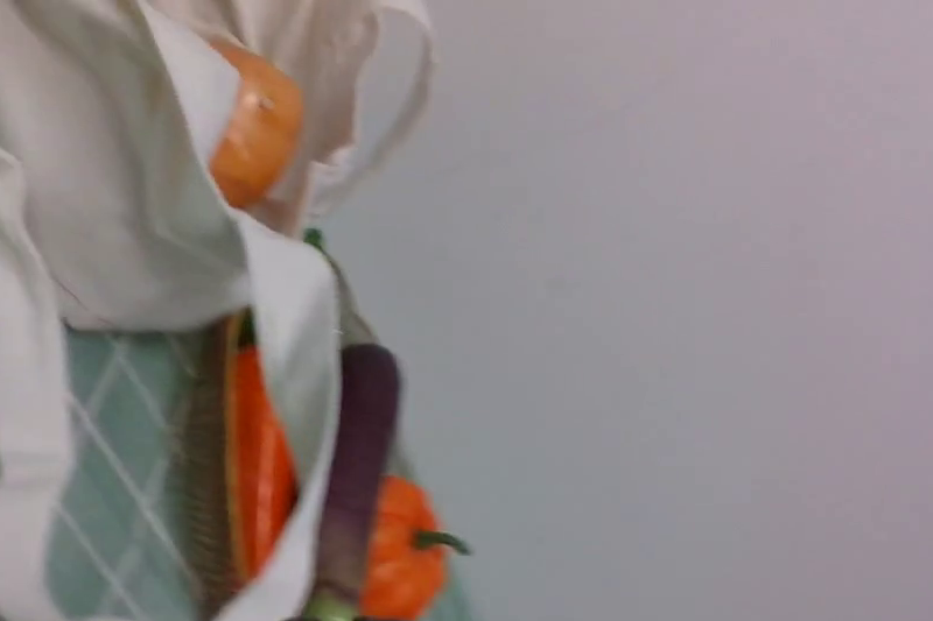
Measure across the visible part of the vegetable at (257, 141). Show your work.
Physical size ~ 4.9 cm
Opposite edges: (257, 55), (257, 204)
Apparent size = 204 - 55 = 149 px
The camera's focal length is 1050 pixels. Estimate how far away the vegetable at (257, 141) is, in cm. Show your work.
Distance = focal length * physical size / apparent size = 1050 * 4.9 / 149 = 34.5 cm
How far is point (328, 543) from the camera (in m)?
0.427
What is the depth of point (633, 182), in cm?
58.3
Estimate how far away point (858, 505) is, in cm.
66.9
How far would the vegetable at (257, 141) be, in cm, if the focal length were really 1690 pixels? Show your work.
Distance = focal length * physical size / apparent size = 1690 * 4.9 / 149 = 55.6 cm
